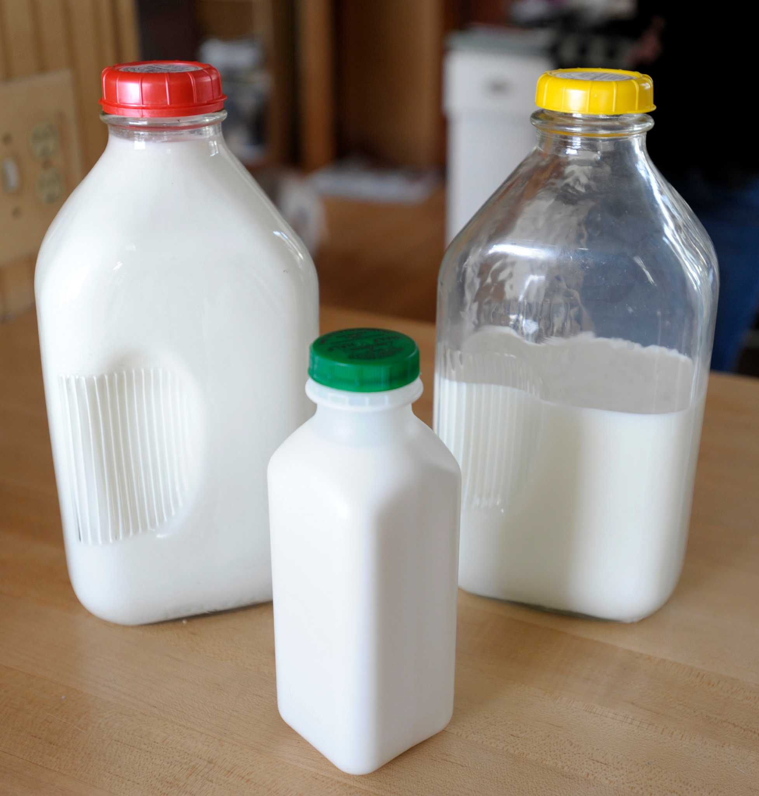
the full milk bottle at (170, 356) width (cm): 11.4
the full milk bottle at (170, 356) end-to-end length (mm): 241
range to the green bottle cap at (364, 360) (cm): 54.8
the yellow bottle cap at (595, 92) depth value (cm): 59.7
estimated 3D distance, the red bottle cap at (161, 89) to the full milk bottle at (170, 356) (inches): 4.5
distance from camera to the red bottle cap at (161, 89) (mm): 593
